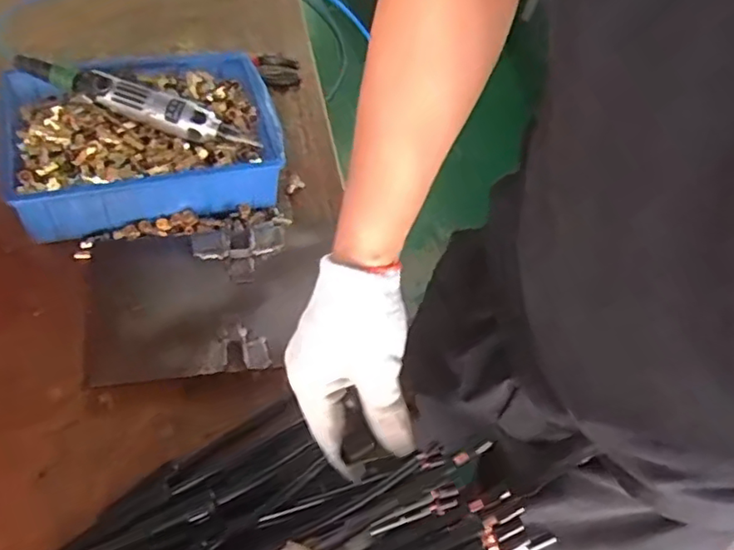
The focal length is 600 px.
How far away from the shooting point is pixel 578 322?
35.4 cm

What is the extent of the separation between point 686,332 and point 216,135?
1.731ft

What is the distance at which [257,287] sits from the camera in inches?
25.65

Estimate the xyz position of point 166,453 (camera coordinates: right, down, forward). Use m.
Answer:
(-0.185, 0.164, 0.549)

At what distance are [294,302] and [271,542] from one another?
0.803ft

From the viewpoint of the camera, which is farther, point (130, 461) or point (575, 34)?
point (130, 461)

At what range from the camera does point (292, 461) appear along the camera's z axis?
53.4cm

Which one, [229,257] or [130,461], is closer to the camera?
[130,461]

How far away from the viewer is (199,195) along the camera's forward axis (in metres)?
0.662

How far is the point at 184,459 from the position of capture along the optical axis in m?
0.534

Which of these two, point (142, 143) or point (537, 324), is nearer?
point (537, 324)

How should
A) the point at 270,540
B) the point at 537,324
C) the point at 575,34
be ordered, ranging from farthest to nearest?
the point at 270,540 > the point at 537,324 > the point at 575,34

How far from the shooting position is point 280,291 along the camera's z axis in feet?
2.147

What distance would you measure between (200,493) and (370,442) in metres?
0.166

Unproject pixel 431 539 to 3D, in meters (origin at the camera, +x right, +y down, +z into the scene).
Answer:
(0.042, 0.176, 0.405)

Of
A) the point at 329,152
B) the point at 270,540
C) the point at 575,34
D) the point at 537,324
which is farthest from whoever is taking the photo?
the point at 329,152

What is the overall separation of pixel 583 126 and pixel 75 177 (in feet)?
1.741

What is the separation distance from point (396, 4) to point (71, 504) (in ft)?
1.565

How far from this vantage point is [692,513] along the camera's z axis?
44.1 cm

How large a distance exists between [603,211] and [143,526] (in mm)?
402

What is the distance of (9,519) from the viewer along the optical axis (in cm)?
50.5

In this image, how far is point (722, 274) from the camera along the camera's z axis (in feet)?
0.826

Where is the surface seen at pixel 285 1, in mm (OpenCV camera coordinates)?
(-135, -451, 991)
